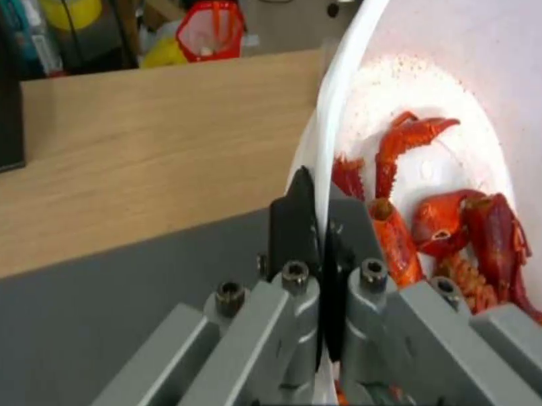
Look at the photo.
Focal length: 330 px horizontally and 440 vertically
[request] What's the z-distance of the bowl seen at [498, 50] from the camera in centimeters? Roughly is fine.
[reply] 20 cm
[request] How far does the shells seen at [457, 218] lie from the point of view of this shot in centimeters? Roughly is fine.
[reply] 21 cm
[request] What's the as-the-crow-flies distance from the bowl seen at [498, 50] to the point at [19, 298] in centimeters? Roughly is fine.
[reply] 52 cm
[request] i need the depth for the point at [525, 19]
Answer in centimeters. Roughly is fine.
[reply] 19 cm
